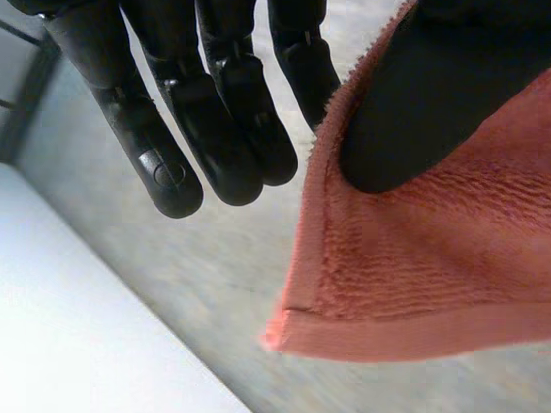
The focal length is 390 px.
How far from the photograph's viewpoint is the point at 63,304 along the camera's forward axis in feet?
2.190

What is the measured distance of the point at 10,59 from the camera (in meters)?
1.031

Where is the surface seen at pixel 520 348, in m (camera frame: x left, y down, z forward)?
(-0.291, 0.169, 0.455)

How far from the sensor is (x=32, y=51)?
3.449 feet

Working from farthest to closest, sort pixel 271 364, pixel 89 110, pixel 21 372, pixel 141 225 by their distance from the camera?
pixel 89 110 > pixel 141 225 > pixel 271 364 > pixel 21 372

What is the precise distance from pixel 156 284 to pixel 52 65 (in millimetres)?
704

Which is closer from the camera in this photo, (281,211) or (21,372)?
(21,372)

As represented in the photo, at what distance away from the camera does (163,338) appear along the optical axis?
700 mm

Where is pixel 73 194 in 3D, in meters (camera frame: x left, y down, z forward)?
(0.471, -0.028, 0.921)

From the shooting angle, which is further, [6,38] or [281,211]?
[6,38]

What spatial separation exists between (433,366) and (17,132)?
1160mm

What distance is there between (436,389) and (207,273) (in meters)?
0.406

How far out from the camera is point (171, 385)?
0.611m

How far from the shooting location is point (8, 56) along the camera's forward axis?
1028 millimetres

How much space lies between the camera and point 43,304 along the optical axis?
2.117 feet

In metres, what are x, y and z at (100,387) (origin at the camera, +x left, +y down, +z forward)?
(0.246, 0.255, 0.550)

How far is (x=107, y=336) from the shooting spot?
2.126ft

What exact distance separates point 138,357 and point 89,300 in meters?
0.156

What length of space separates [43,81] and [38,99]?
0.050 metres

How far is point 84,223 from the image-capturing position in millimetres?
887

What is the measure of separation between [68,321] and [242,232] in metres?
0.315

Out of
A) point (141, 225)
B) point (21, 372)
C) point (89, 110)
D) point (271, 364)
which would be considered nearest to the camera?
point (21, 372)
